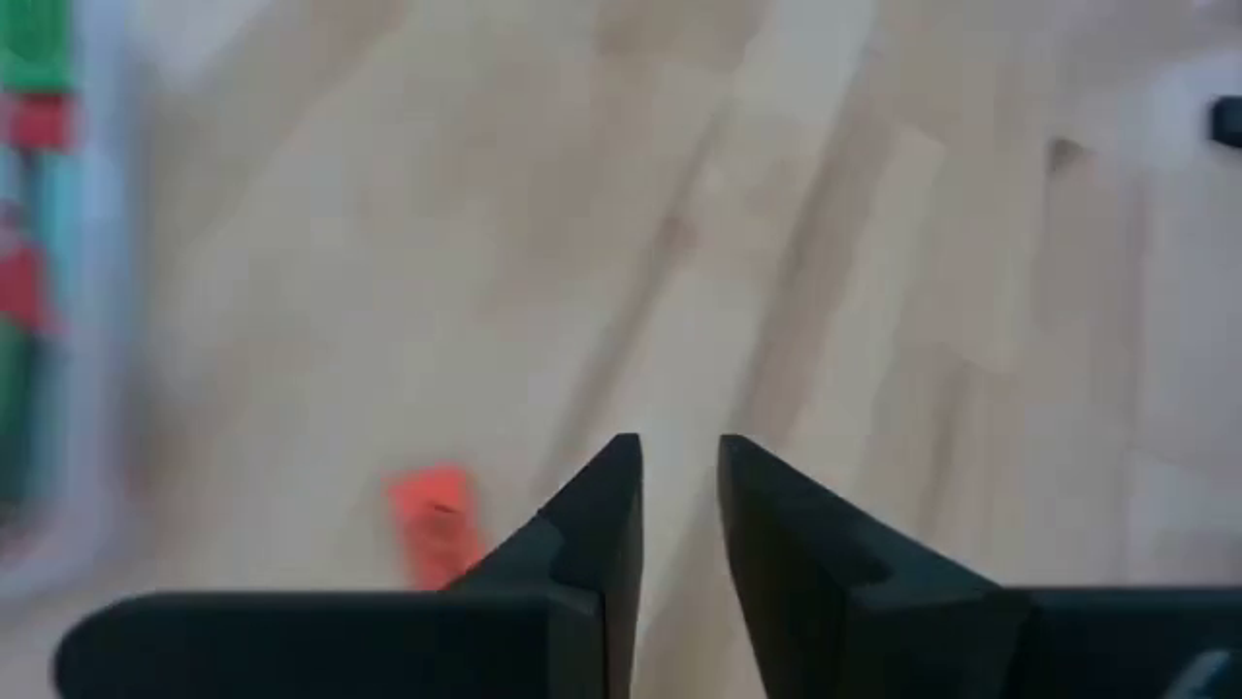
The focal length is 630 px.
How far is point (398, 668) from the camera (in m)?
0.037
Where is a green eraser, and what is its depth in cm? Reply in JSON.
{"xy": [35, 35], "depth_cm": 19.8}
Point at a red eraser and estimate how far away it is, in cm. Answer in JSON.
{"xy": [41, 119], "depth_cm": 19.9}
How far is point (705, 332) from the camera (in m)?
0.221
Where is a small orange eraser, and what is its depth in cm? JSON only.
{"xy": [429, 494], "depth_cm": 18.5}
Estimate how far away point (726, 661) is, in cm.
18.1
